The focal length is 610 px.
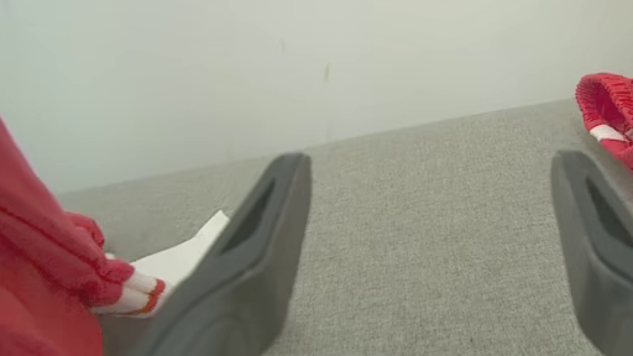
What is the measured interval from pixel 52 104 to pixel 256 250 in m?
0.583

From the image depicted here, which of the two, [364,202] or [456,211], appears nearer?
[456,211]

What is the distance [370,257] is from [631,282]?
0.224 metres

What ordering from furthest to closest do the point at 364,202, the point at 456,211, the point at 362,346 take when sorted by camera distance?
1. the point at 364,202
2. the point at 456,211
3. the point at 362,346

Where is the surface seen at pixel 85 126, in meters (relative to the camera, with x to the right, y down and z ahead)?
(-0.213, -0.051, 0.628)

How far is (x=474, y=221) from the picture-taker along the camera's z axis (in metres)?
0.297

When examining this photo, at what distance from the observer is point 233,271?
3.48 inches

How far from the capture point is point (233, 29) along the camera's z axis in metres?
0.558

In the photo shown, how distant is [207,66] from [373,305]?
369mm

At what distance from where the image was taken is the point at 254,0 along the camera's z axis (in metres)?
0.542

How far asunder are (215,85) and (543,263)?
15.79 inches

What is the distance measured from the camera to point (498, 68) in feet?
1.760

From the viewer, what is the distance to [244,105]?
0.596m

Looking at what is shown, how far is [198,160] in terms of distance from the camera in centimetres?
63.1

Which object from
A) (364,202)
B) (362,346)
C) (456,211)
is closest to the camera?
(362,346)

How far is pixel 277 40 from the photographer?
0.557 m

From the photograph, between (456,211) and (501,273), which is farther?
(456,211)

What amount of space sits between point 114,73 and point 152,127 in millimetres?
61

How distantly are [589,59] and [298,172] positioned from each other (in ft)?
1.620

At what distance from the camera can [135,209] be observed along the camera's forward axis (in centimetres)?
42.0

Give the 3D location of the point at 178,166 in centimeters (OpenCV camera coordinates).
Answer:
(-13.0, -1.3, 63.6)

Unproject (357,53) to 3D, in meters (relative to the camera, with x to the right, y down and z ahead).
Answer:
(0.037, -0.113, 0.553)
